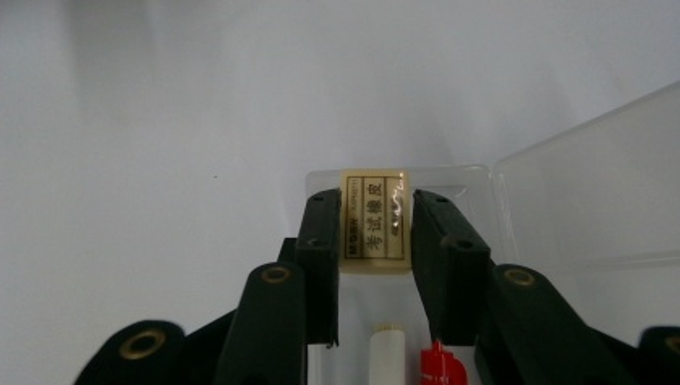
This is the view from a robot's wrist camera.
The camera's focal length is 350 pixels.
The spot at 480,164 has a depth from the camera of 6.2 inches.
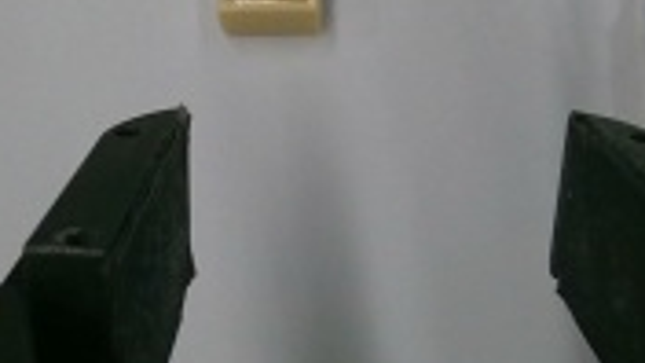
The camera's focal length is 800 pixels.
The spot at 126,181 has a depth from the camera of 3.3 inches.
